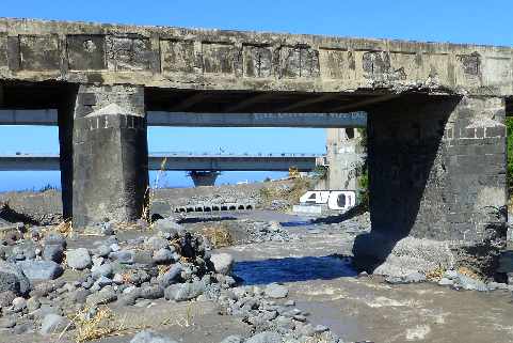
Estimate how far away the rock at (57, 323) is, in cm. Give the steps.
Edges: (40, 324), (70, 324)
Actual size ~ 27.4 cm
Apparent size = 70 - 40 = 30 px
Focal length ~ 770 px
Depth = focal length * actual size / apparent size = 770 * 27.4 / 30 = 703.3 cm
